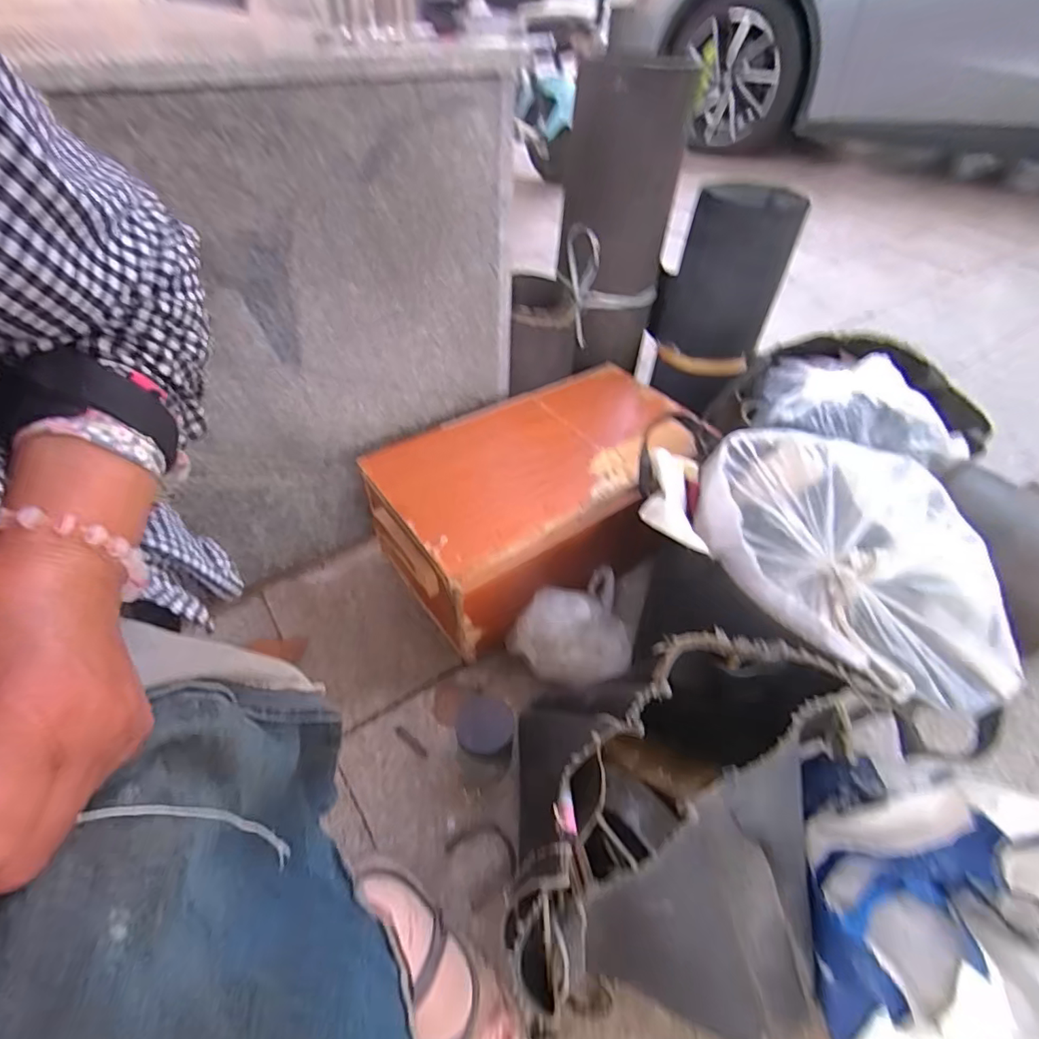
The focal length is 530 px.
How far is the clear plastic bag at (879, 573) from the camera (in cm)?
50.8
